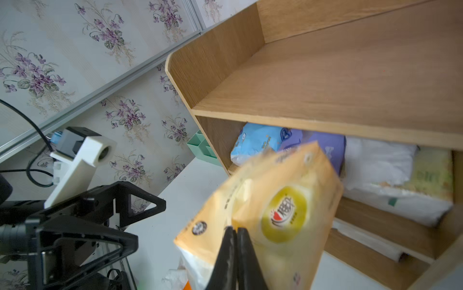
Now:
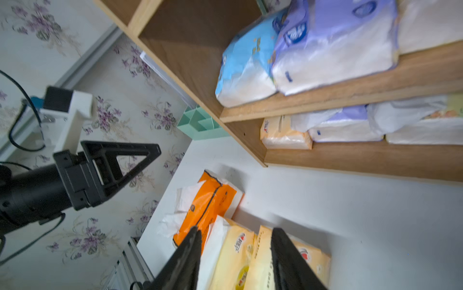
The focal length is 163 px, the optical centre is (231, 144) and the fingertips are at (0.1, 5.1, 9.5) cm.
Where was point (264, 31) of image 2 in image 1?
[274, 134]
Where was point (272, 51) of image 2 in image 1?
[274, 151]
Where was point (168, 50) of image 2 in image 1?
[209, 122]
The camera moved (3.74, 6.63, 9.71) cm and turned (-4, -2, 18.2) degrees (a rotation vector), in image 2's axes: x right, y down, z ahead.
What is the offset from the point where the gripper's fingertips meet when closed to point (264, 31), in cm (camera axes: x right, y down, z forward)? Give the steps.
Match in image 1: (274, 134)
Lens distortion: small, but non-square pixels can throw off triangulation
Depth by eye ≈ 19.9 cm
Right of the camera ≈ 4.0 cm
Down from the camera ≈ -12.9 cm
Offset = (right, down, depth) - fingertips = (4.0, -12.9, 19.9) - (0.1, 5.1, 9.5) = (3.9, -18.0, 10.4) cm
Between the fingers? no
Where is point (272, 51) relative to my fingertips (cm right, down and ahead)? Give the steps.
Match in image 1: (274, 151)
Lens distortion: small, but non-square pixels can throw off triangulation
Depth by eye ≈ 18.5 cm
Right of the camera ≈ 4.6 cm
Down from the camera ≈ -9.8 cm
Offset = (right, down, depth) - fingertips = (4.6, -9.8, 18.5) - (0.1, 5.1, 9.5) = (4.5, -14.9, 9.0) cm
Between the fingers? no
